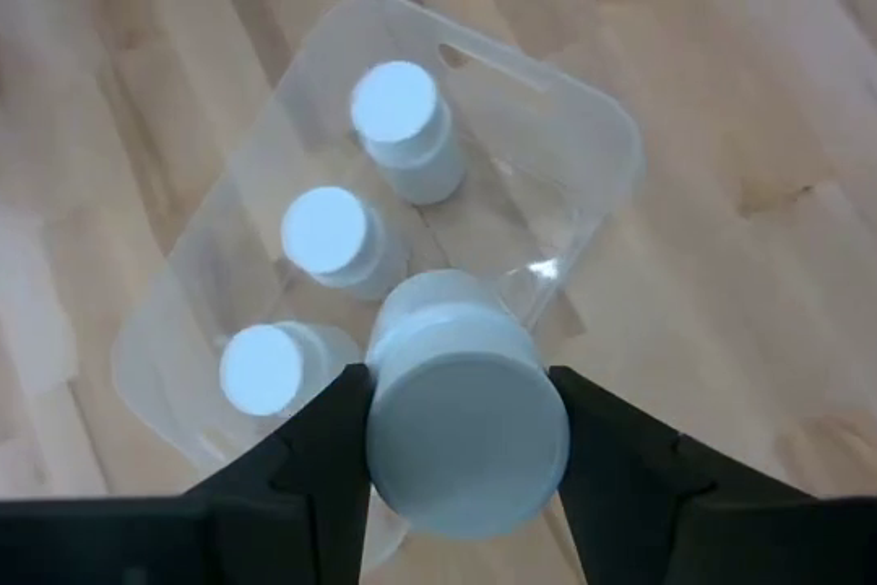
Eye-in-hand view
**Question:** From the point of view of a person staring straight into this camera, is the white cap @ (265, 359) toward their right or left?
(1) left
(2) right
**Answer:** 2

**Question:** With pixel x increasing to the right, is the image centre's x minus the white cap @ (265, 359)'s x-coordinate positive or negative?
(1) negative
(2) positive
**Answer:** 2

**Question:** Suppose you tipped the photo onto its side so its top edge faced right. Which of the white cap @ (265, 359) or the bottle @ (398, 106) would sit nearer the right edge?
(1) the white cap
(2) the bottle
**Answer:** 2

